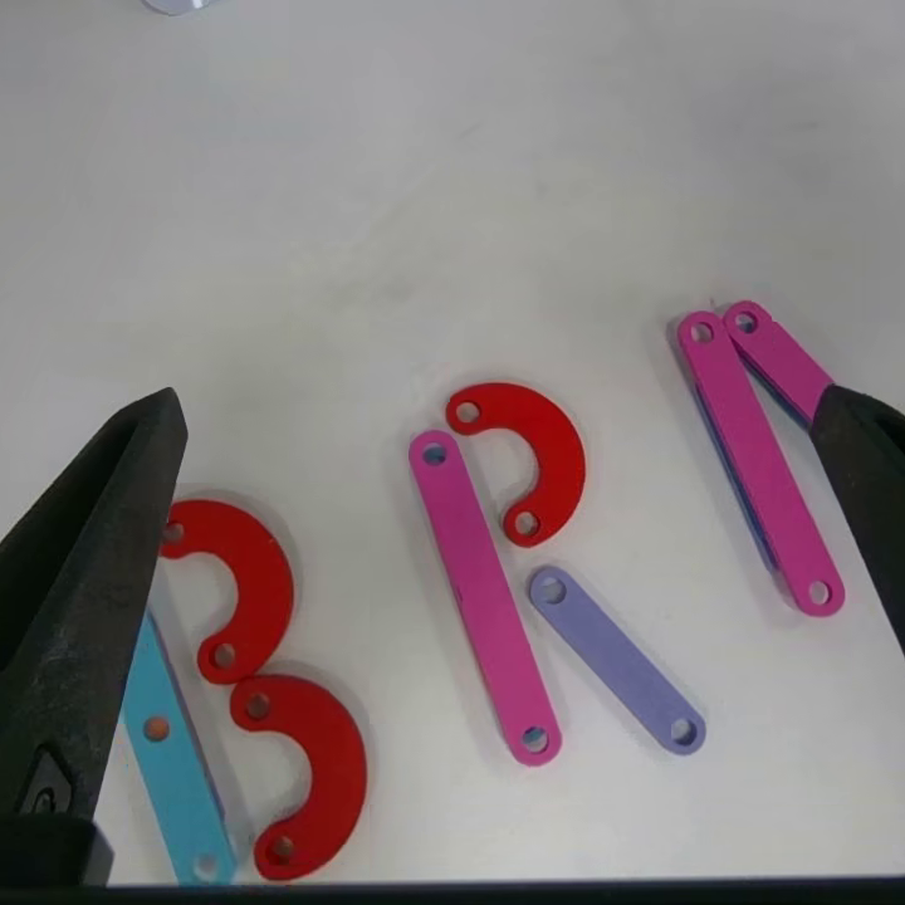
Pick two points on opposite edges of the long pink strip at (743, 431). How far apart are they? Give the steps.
Real span ≈ 13.0 cm
Edge pixels: (691, 315), (827, 615)
Apparent span = sqrt((827 - 691)^2 + (615 - 315)^2) = 329 px
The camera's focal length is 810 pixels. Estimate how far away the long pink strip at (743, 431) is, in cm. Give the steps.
Depth = focal length * real span / apparent span = 810 * 13.0 / 329 = 32.0 cm
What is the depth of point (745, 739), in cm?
30.8
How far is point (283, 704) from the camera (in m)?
0.30
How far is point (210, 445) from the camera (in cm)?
32.5
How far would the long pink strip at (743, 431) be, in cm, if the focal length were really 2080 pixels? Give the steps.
Depth = focal length * real span / apparent span = 2080 * 13.0 / 329 = 82.2 cm
